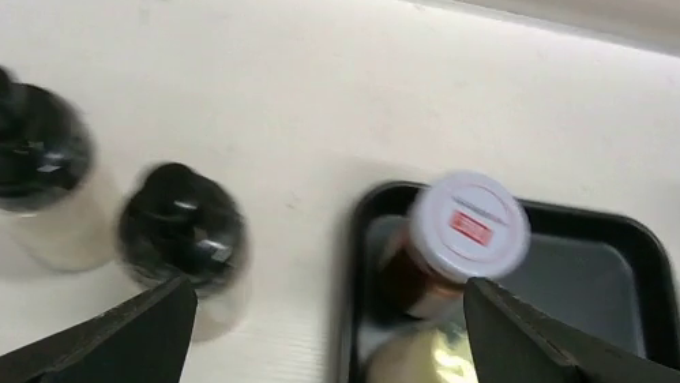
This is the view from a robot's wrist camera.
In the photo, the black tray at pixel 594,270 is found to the right of the gripper.
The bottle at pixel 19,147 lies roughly 0.162 m from the fingertips.
